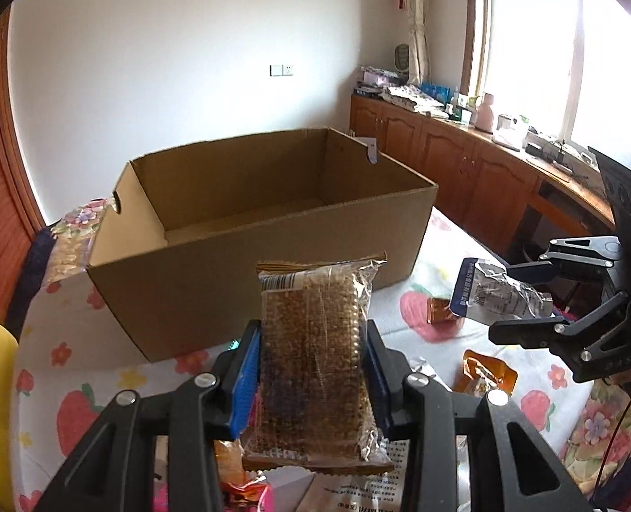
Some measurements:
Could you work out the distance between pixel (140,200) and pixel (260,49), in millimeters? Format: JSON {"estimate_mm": 1725}
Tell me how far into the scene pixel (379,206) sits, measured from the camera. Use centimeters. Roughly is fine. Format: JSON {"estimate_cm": 22}
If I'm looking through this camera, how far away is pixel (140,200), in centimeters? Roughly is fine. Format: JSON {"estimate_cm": 29}
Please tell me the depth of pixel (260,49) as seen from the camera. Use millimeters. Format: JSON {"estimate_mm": 1423}
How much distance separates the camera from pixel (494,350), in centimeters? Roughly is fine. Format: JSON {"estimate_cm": 24}
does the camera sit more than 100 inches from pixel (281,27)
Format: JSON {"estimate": false}
